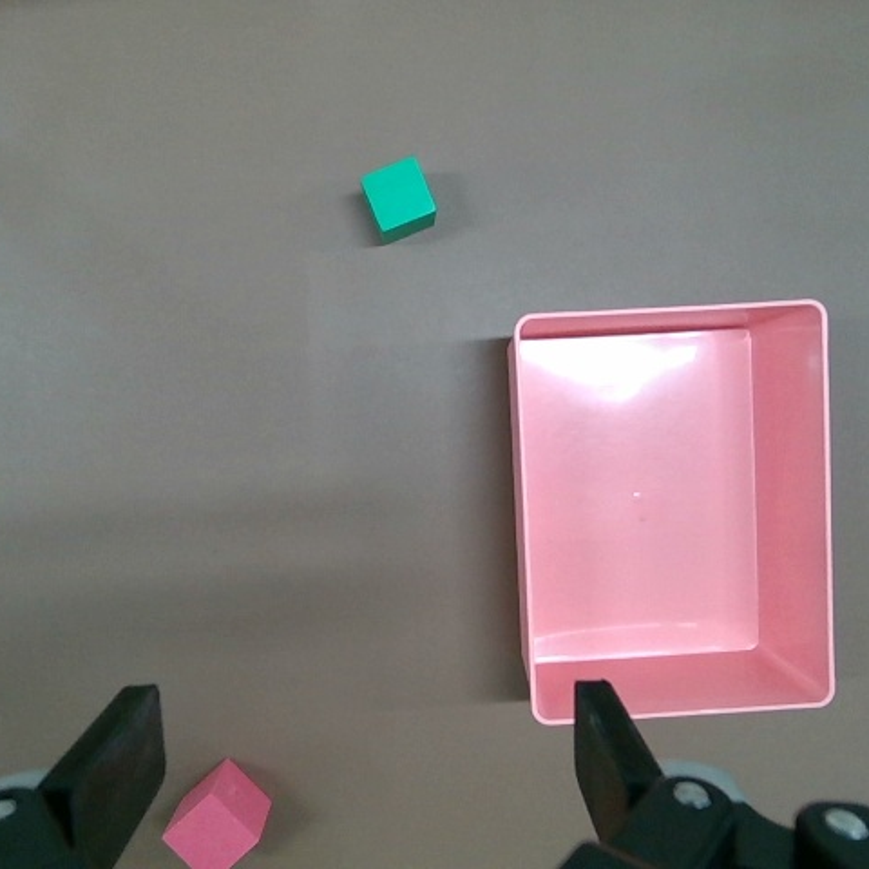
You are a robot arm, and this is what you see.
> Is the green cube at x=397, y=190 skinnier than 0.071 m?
yes
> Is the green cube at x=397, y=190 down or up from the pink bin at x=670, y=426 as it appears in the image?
up
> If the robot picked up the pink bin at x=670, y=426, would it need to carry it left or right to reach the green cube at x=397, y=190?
left
